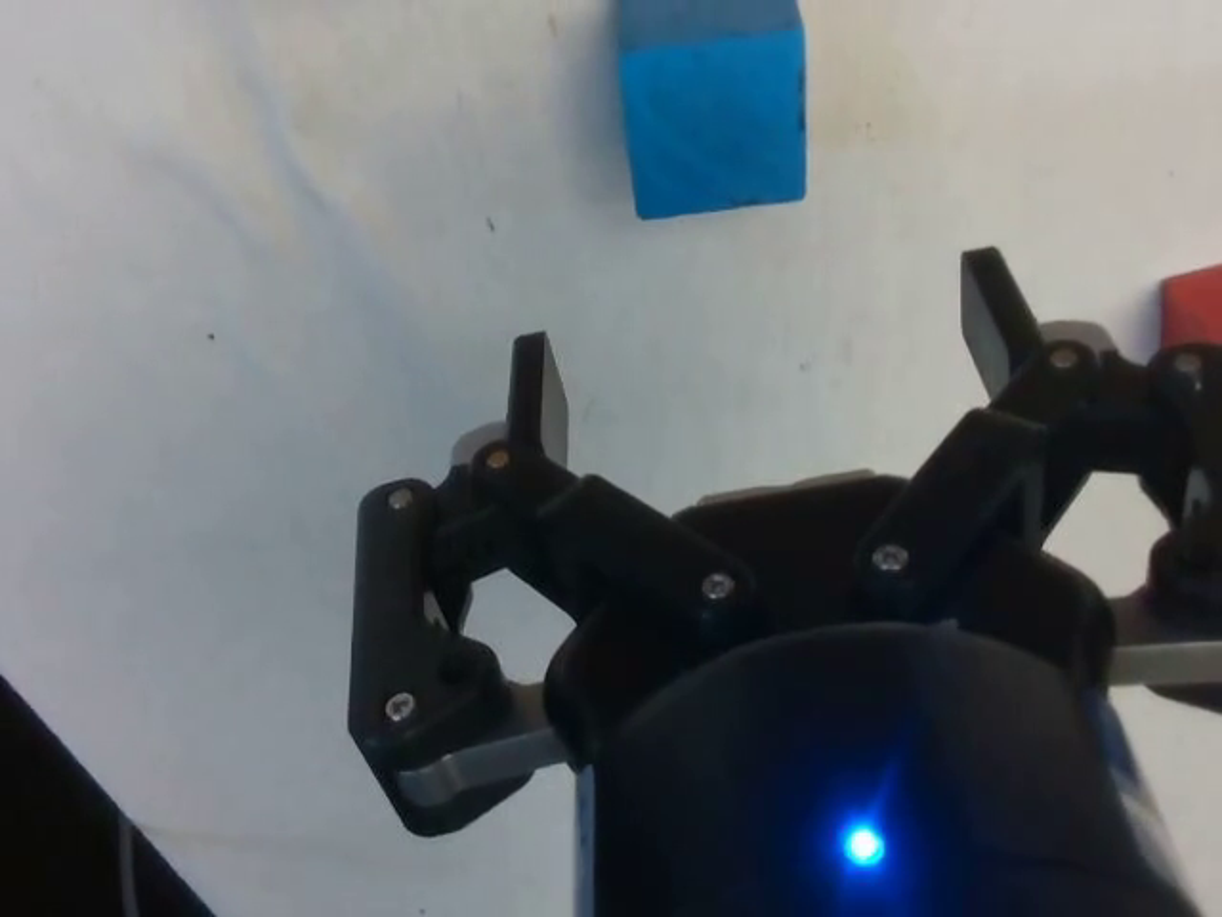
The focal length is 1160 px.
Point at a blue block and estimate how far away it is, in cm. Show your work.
Location: (711, 67)
Opposite edges: (625, 109), (804, 109)
Size in pixels = 804 - 625 = 179 px
Actual size: about 4.7 cm
Depth = focal length * actual size / size in pixels = 1160 * 4.7 / 179 = 30.5 cm
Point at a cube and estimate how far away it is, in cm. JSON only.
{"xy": [1190, 295], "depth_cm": 39.9}
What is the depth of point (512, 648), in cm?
53.2
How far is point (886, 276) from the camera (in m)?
0.404
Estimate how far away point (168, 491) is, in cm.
46.6
